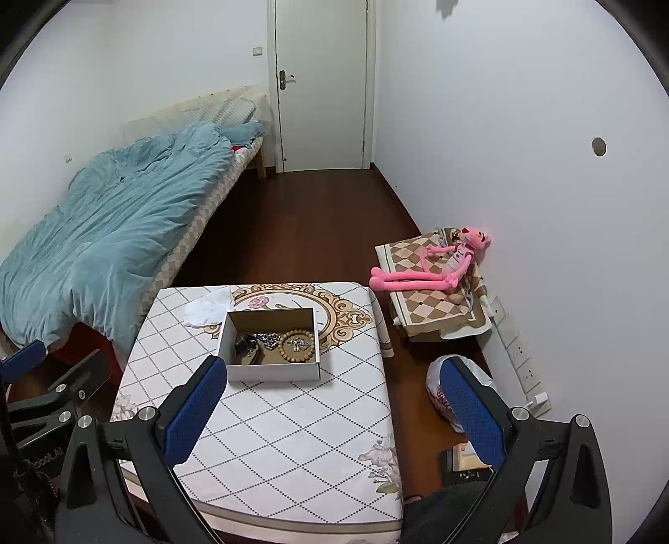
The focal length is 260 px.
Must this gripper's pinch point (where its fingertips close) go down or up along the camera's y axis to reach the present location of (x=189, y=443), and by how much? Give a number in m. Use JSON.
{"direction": "down", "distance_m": 0.020}

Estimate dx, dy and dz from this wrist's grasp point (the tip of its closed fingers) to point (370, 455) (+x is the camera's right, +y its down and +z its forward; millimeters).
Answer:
(60, 241, 221)

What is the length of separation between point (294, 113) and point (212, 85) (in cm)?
84.8

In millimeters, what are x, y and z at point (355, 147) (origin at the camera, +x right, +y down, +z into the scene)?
(226, -1343, 2272)

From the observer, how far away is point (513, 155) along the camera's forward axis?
582mm

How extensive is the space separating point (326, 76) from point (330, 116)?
1.328ft

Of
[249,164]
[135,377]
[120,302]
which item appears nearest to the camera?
[135,377]

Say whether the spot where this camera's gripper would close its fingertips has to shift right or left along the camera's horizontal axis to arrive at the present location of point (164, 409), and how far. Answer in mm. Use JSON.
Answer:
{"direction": "left", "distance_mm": 59}

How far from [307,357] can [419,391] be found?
1.943 feet

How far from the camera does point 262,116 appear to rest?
1840 mm

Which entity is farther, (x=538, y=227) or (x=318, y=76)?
(x=318, y=76)

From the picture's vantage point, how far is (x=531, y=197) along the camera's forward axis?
1.808 ft

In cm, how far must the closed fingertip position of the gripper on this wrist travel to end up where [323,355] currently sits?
37.9

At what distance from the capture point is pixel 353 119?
2.060 m

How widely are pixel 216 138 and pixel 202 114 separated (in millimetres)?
774

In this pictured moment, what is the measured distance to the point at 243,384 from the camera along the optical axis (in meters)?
0.442

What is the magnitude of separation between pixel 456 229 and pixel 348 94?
1.776m

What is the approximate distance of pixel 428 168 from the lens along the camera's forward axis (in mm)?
1226

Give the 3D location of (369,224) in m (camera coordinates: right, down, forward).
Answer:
(0.247, -0.402, 1.686)

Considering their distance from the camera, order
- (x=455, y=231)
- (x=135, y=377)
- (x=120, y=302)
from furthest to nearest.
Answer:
(x=455, y=231) → (x=120, y=302) → (x=135, y=377)

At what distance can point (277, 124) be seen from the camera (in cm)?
202.3

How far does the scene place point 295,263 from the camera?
138.9cm

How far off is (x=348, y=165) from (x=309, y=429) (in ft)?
8.191

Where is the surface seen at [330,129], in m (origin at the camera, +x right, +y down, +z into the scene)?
(-0.015, -1.455, 2.119)

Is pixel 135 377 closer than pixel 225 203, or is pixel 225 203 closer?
pixel 135 377

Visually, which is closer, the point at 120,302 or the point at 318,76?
the point at 120,302

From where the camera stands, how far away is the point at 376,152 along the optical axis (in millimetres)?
2222
